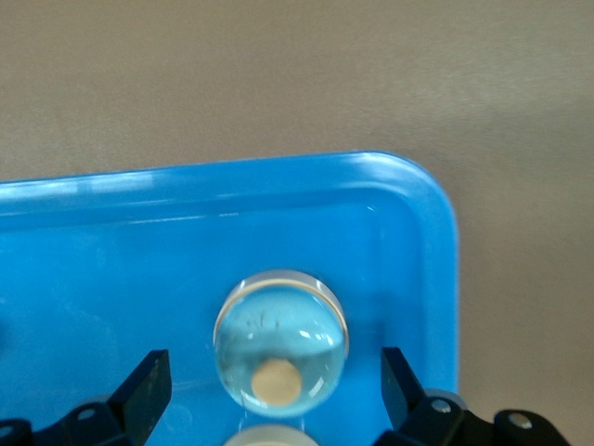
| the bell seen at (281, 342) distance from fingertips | 2 cm. |
